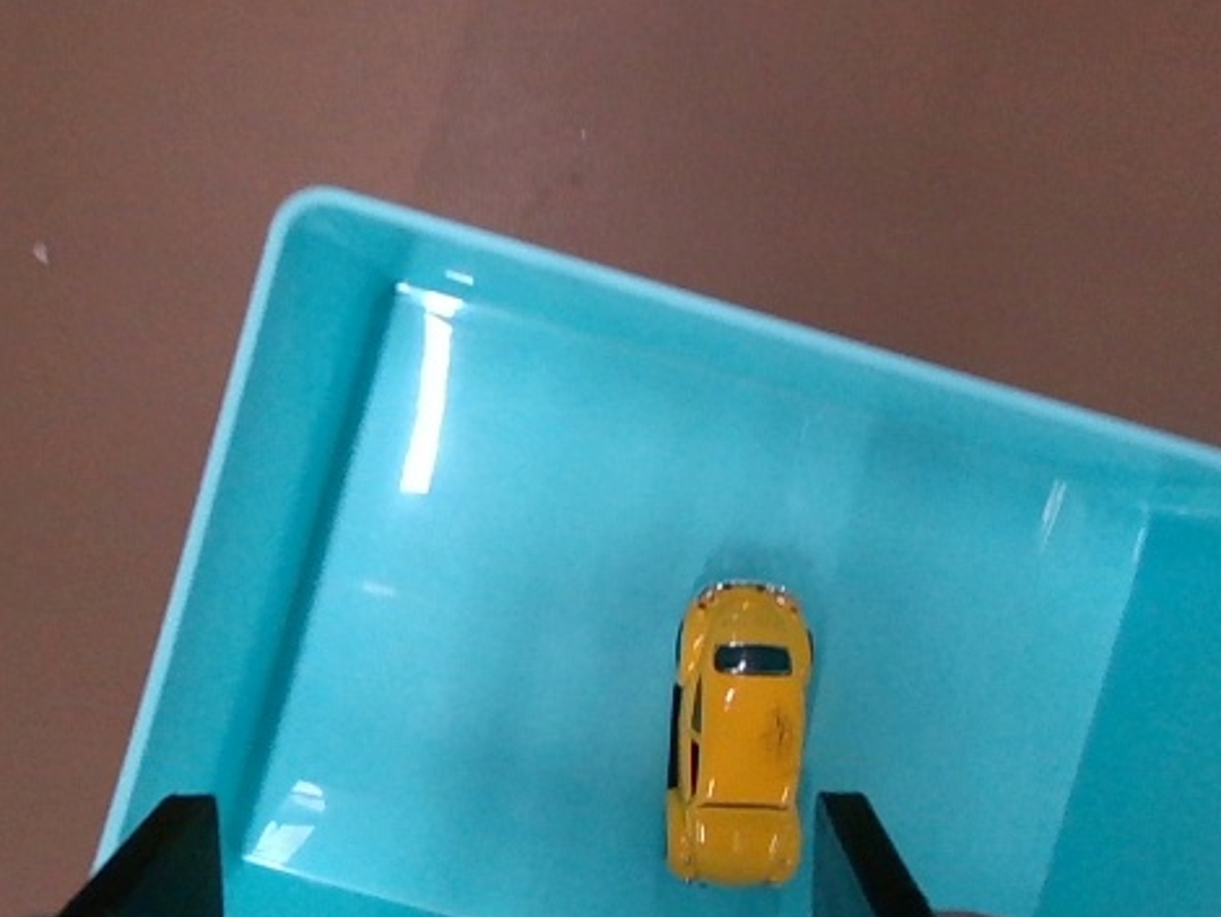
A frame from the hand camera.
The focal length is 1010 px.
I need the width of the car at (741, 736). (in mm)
44mm
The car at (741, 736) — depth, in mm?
320mm
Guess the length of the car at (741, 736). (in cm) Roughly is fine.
10cm
